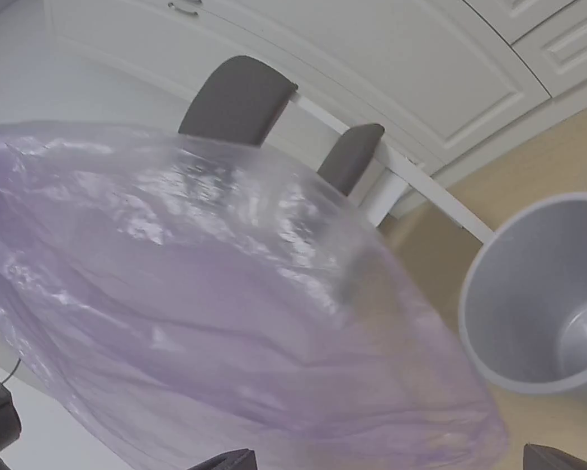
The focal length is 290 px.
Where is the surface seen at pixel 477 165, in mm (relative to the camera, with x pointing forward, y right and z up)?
(840, 581, 258)

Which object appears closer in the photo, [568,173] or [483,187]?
[568,173]

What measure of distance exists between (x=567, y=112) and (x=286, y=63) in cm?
80.2

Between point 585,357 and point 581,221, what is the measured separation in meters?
0.236

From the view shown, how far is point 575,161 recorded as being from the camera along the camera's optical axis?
0.470 meters

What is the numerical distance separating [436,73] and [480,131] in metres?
0.218

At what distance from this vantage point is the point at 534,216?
0.893ft

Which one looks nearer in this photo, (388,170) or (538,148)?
(388,170)

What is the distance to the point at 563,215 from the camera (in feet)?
0.793

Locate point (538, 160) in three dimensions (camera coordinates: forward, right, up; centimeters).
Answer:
(59.3, 61.5, 23.7)

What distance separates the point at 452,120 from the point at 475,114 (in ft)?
0.233

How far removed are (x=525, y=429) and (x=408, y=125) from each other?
862 millimetres

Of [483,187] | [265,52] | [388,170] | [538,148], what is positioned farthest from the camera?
[265,52]

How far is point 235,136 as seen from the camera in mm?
733

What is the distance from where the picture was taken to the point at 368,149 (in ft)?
1.194

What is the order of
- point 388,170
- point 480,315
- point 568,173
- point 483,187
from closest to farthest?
point 480,315 < point 388,170 < point 568,173 < point 483,187

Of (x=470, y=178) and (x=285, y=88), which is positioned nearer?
(x=285, y=88)

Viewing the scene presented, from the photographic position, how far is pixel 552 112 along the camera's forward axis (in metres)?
0.573

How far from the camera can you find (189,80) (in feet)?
3.467

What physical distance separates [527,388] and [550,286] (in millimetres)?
231

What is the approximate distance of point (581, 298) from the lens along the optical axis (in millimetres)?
291

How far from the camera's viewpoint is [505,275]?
316 millimetres

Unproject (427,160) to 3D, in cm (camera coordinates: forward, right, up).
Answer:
(92.1, 43.3, 26.8)
